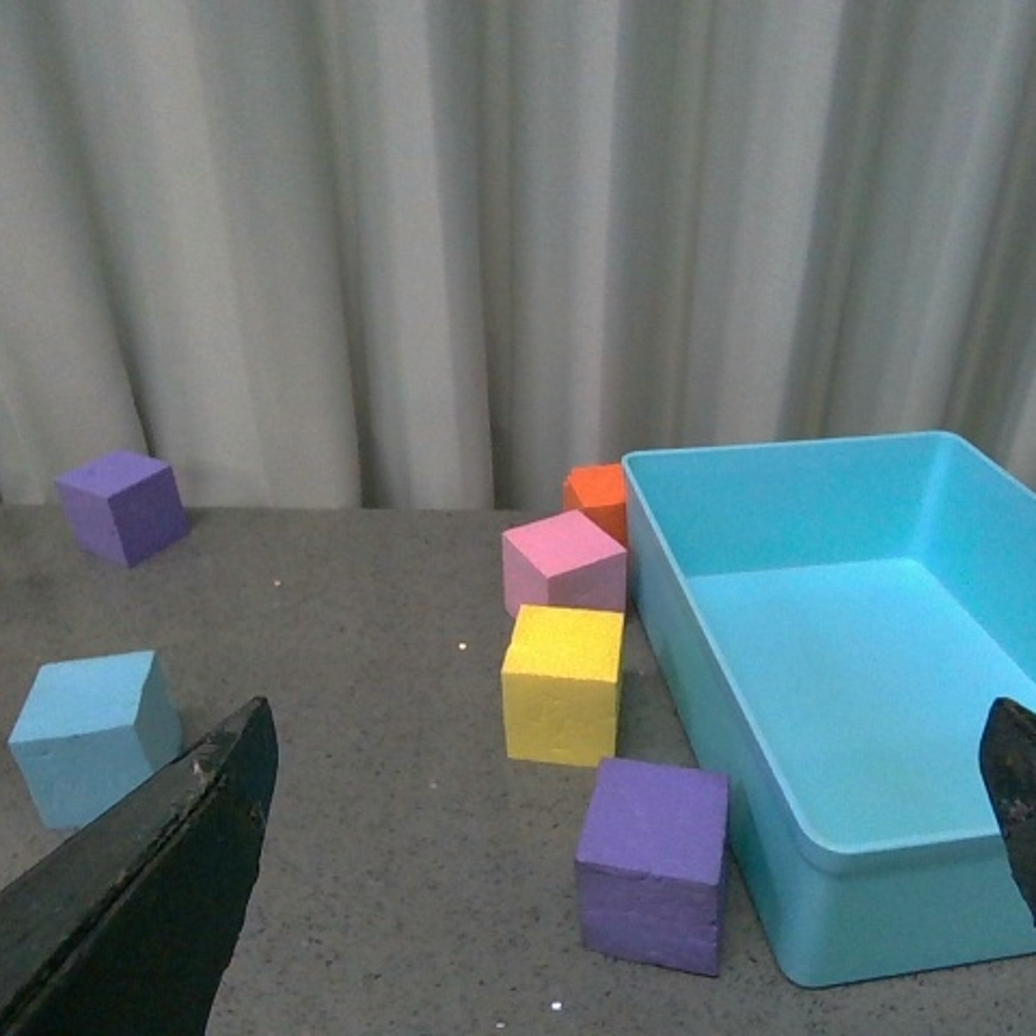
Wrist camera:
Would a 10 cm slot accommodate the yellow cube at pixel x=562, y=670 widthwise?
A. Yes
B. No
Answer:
A
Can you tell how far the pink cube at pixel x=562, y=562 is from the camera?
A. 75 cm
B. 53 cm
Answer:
B
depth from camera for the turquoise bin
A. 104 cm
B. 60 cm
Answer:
B
